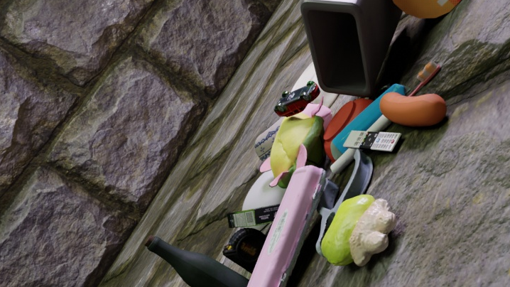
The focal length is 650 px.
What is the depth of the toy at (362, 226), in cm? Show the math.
Opposite edges: (327, 228), (393, 228)
True size parallel to the image plane ≈ 7.5 cm
Size in the image = 393 - 327 = 66 px
Depth = focal length * true size / size in the image = 650 * 7.5 / 66 = 73.9 cm
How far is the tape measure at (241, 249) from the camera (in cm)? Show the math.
Opposite edges: (255, 229), (238, 265)
True size parallel to the image plane ≈ 6.3 cm
Size in the image = sqrt((255 - 238)^2 + (265 - 229)^2) = 40 px
Depth = focal length * true size / size in the image = 650 * 6.3 / 40 = 102.4 cm
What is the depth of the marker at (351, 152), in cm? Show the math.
Opposite edges: (328, 176), (388, 118)
True size parallel to the image plane ≈ 12.2 cm
Size in the image = sqrt((388 - 328)^2 + (176 - 118)^2) = 83 px
Depth = focal length * true size / size in the image = 650 * 12.2 / 83 = 95.5 cm
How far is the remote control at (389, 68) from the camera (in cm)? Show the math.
Opposite edges: (404, 30), (377, 97)
True size parallel to the image plane ≈ 11.8 cm
Size in the image = sqrt((404 - 377)^2 + (97 - 30)^2) = 72 px
Depth = focal length * true size / size in the image = 650 * 11.8 / 72 = 106.5 cm
